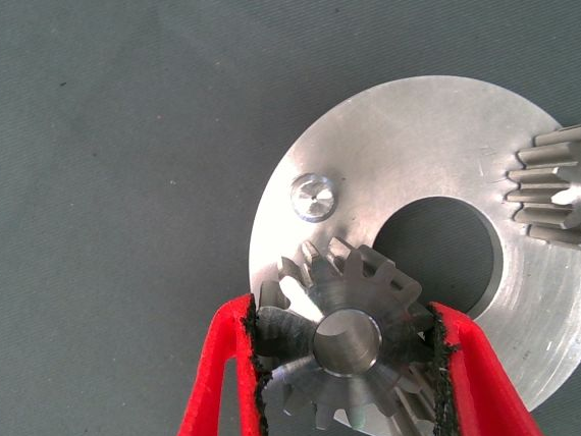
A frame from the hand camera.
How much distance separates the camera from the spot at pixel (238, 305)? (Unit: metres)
0.089 m
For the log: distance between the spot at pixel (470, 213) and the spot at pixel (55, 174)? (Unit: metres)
0.152 m
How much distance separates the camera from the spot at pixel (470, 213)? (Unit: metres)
0.146 m
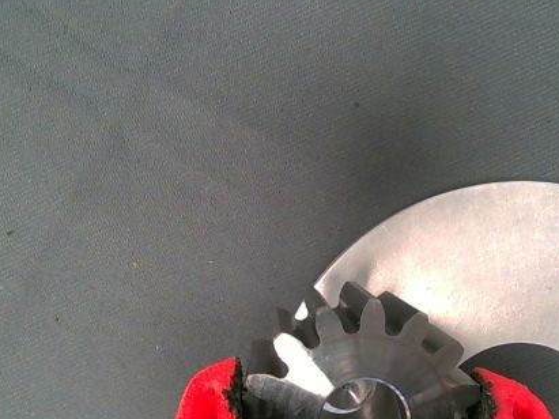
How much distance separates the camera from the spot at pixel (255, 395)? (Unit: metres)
0.086 m
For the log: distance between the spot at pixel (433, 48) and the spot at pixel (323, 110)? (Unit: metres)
0.034 m
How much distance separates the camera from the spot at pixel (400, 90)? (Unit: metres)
0.145 m
